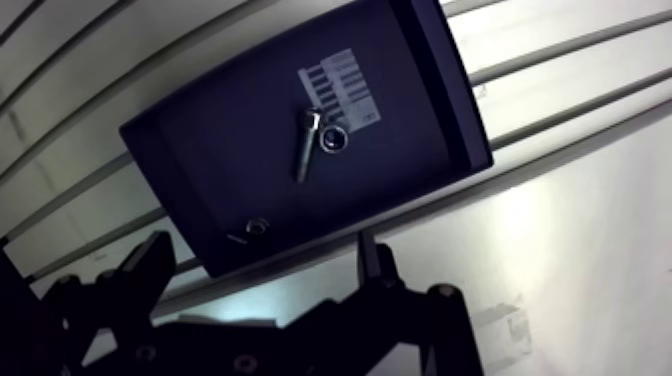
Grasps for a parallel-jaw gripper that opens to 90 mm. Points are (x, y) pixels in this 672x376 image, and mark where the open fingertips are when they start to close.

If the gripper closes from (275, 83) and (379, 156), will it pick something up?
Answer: Yes

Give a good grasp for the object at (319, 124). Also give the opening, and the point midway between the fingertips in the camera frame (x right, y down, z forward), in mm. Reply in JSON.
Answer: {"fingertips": [[284, 142], [362, 149]], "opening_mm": 51, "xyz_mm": [-5, -34, 246]}

